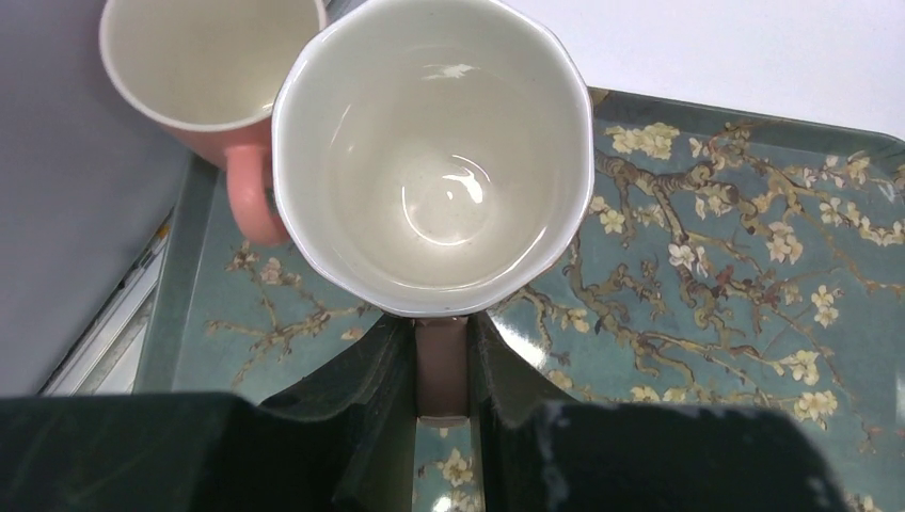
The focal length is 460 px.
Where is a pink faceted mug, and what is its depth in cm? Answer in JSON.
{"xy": [199, 56], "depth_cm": 19.8}
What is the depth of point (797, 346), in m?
0.270
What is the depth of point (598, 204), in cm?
27.6
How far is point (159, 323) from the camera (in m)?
0.243
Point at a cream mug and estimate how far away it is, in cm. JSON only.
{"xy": [434, 175], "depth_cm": 14.2}
